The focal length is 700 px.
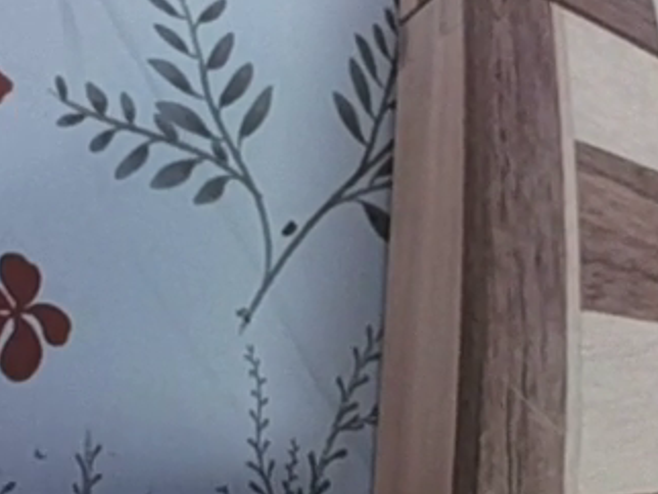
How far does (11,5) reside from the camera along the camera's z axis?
3.94 inches

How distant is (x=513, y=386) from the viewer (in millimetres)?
96

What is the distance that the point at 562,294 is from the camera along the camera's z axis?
0.343 feet

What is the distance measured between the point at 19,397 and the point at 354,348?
5.4cm

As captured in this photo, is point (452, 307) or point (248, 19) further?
point (248, 19)

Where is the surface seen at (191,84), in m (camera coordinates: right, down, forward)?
(-0.023, -0.027, 0.112)

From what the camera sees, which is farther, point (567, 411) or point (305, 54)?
point (305, 54)

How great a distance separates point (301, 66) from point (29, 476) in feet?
0.268

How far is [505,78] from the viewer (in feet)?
0.357

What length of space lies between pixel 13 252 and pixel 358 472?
6.4 centimetres

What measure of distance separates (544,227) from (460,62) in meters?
0.030

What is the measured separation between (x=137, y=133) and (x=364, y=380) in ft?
0.178

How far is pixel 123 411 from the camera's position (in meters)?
0.096

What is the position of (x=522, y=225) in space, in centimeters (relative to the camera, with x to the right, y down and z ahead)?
(2.9, -0.3, 10.4)

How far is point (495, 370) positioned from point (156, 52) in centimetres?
7.3

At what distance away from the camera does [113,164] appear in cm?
10.3

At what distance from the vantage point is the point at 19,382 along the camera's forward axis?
0.090m

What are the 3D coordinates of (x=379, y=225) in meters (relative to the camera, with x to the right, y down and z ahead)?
(0.009, -0.004, 0.122)

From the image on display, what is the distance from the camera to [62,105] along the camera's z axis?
0.332 ft

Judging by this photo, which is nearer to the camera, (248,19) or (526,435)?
(526,435)

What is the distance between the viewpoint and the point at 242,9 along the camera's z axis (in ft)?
0.391
